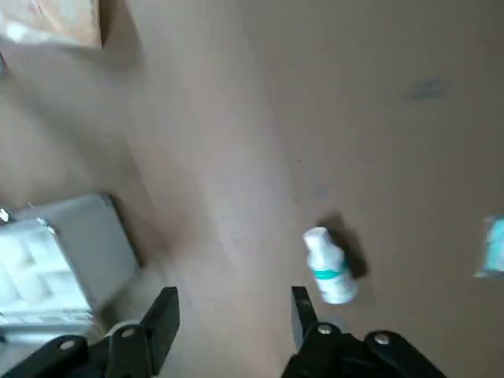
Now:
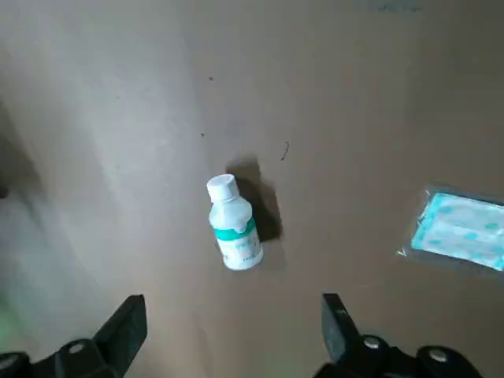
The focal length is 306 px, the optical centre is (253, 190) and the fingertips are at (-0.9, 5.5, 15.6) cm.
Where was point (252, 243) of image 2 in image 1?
[347, 280]
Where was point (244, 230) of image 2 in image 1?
[339, 269]
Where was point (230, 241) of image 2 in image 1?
[327, 279]
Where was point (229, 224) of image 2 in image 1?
[326, 266]
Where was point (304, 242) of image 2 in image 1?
[390, 276]
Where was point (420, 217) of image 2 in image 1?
[485, 242]
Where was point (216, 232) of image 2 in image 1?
[314, 273]
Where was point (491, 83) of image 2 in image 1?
out of view
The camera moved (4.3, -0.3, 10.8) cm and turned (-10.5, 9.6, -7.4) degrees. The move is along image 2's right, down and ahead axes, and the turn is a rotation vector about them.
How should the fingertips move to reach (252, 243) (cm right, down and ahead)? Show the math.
Same point in image 1: (347, 280)
Lens distortion: small
With the camera's turn undone = (347, 280) rotated by (10.5, -9.6, 7.4) degrees = (283, 227)
Disparity in x = 283 − 252 = 31 px
Pixels from centre = 283 − 253 = 30 px
Depth = (focal length × move right − pixels from centre × move ahead) / disparity = (306 × 4.3 − 30 × 10.8) / 31 = (1315.8 − 324) / 31 = 991.8 / 31 = 32.0 cm
Right of the camera = (x − centre x) × depth / focal length = (252 − 253) × 32.0 / 306 = -0.1 cm
Down from the camera = (y − centre y) × depth / focal length = (243 − 190) × 32.0 / 306 = 5.5 cm
Offset = (right, down, depth) − fingertips = (-0.1, 5.5, 32.0) − (-0.9, 5.5, 15.6) = (0.8, 0.0, 16.4) cm
Is that point where the fingertips would close? no
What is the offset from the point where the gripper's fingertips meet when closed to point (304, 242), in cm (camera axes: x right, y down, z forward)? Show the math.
Same point in image 1: (390, 276)
Lens distortion: small, but the shift is too small to rely on once the turn is undone
Depth ≈ 34.6 cm
Right of the camera = (x − centre x) × depth / focal length = (304 − 253) × 34.6 / 306 = 5.8 cm
Down from the camera = (y − centre y) × depth / focal length = (242 − 190) × 34.6 / 306 = 5.9 cm
Offset = (right, down, depth) − fingertips = (5.8, 5.9, 34.6) − (-0.9, 5.5, 15.6) = (6.7, 0.4, 19.0) cm
Is that point where the fingertips would close? no
